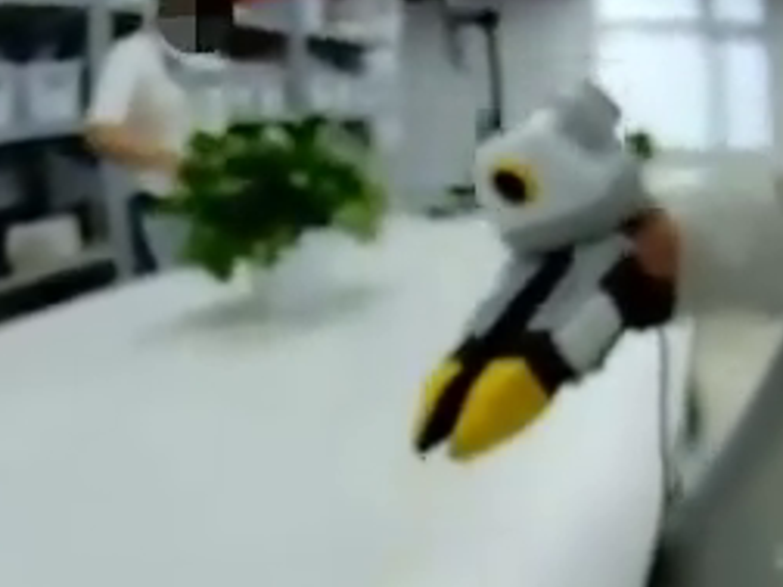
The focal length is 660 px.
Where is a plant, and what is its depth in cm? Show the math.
Position in the image: (259, 187)
Edge pixels: (181, 215), (364, 165)
Span in pixels = √((364 - 181)² + (215 - 165)²) = 190 px
Actual span ≈ 28.8 cm
Depth = focal length × actual span / span in pixels = 660 × 28.8 / 190 = 100.0 cm
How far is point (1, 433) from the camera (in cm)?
66.3
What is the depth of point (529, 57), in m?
4.829
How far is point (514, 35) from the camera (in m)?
4.854
